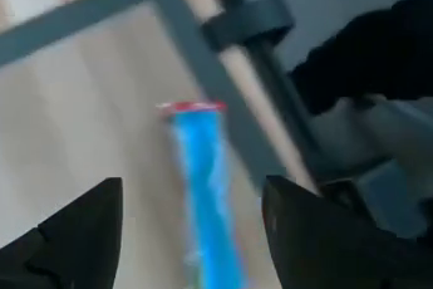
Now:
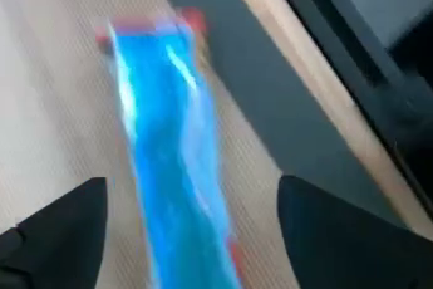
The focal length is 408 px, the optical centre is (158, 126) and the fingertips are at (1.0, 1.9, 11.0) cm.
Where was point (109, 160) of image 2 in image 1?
[167, 188]
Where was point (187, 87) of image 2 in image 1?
[214, 146]
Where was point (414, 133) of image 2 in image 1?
[330, 180]
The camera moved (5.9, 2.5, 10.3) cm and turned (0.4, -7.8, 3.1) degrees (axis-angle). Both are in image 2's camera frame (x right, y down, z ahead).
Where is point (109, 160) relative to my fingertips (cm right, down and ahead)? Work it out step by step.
In image 1: (167, 188)
Lens distortion: small
Corrected for the turn = (167, 188) rotated by (-0.4, 7.8, -3.1) degrees = (227, 190)
Shift in x = 227 − 109 = 118 px
Pixels from centre = 227 − 158 = 69 px
Depth = (focal length × move right − pixels from centre × move ahead) ÷ shift = (408 × 5.9 − 69 × 10.3) ÷ 118 = (2407.2 − 710.7) ÷ 118 = 1696.5 ÷ 118 = 14.4 cm
Right of the camera = (x − centre x) × depth ÷ focal length = (109 − 158) × 14.4 ÷ 408 = -1.7 cm
Down from the camera = (y − centre y) × depth ÷ focal length = (160 − 126) × 14.4 ÷ 408 = 1.2 cm
From the fingertips = (right, down, depth) − fingertips = (-1.7, 1.2, 14.4) − (1.0, 1.9, 11.0) = (-2.7, -0.7, 3.4) cm
If I closed now, would that point be between the fingertips? no
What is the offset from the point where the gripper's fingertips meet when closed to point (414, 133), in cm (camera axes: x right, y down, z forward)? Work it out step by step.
In image 1: (330, 180)
Lens distortion: small
Corrected for the turn = (330, 180) rotated by (-0.4, 7.8, -3.1) degrees = (403, 175)
Shift in y = 175 − 133 = 42 px
Pixels from centre = 175 − 126 = 49 px
Depth = (focal length × move down − pixels from centre × move ahead) ÷ shift = (408 × 2.5 − 49 × 10.3) ÷ 42 = (1020 − 504.7) ÷ 42 = 515.3 ÷ 42 = 12.3 cm
Right of the camera = (x − centre x) × depth ÷ focal length = (414 − 158) × 12.3 ÷ 408 = 7.7 cm
Down from the camera = (y − centre y) × depth ÷ focal length = (133 − 126) × 12.3 ÷ 408 = 0.2 cm
From the fingertips = (right, down, depth) − fingertips = (7.7, 0.2, 12.3) − (1.0, 1.9, 11.0) = (6.7, -1.7, 1.3) cm
If I closed now, would that point be between the fingertips? no
